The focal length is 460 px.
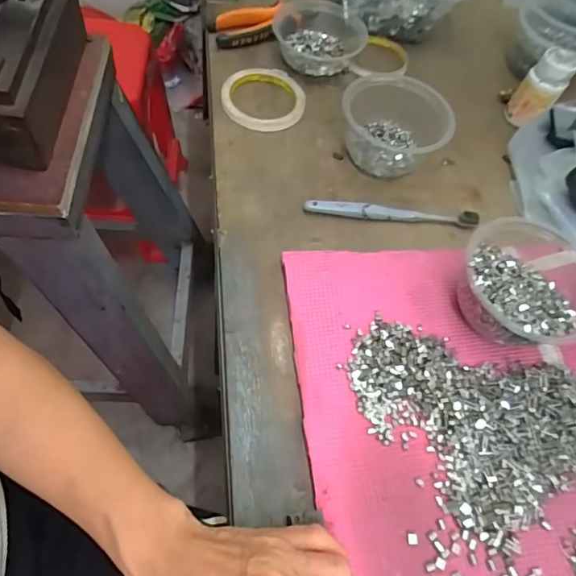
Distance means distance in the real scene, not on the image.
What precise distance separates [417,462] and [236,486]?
0.456 feet

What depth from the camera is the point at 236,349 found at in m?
0.394

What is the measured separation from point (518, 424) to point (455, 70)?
474mm

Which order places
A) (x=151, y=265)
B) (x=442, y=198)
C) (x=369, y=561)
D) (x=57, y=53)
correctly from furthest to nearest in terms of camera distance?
(x=151, y=265), (x=57, y=53), (x=442, y=198), (x=369, y=561)

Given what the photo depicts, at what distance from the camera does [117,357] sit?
0.776 m

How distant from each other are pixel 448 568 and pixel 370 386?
0.433ft

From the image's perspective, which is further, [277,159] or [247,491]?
[277,159]

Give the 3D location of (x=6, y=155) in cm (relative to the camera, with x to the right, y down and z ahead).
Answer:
(-30.1, -14.2, 47.5)

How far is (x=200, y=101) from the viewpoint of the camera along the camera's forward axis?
1.442 m

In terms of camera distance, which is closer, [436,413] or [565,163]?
[436,413]

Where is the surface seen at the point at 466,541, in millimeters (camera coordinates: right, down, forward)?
(126, 179, 338)

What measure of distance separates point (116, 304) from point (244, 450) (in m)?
0.380

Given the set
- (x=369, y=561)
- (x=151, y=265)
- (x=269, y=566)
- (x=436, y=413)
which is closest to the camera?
(x=269, y=566)

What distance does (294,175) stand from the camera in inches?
19.36

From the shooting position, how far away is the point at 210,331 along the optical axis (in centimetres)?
113.6

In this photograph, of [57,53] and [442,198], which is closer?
[442,198]

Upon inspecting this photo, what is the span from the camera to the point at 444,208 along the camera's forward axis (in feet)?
1.635

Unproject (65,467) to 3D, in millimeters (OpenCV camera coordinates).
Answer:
(-148, 120, 304)

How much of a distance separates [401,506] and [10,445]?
0.917 ft

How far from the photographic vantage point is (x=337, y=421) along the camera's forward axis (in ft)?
1.209

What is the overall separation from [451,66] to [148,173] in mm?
499

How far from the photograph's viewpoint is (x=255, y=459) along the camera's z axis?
35.7 cm

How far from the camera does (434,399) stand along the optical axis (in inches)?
14.94
